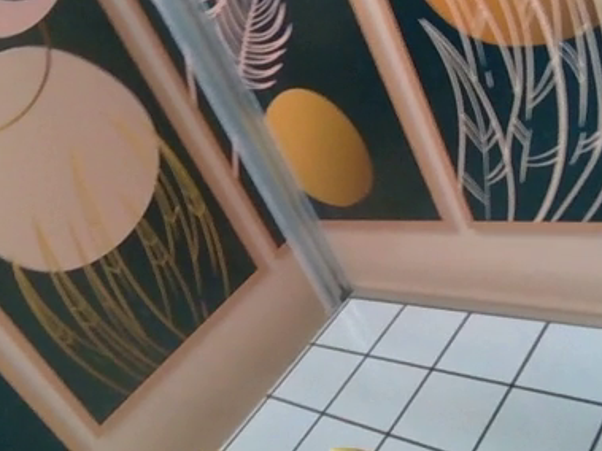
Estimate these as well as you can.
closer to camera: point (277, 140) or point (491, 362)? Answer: point (491, 362)
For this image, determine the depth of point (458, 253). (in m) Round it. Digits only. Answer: 0.80
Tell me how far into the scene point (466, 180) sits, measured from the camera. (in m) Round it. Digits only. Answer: 0.72
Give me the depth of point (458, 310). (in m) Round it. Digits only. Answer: 0.81
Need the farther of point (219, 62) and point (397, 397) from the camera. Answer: point (219, 62)
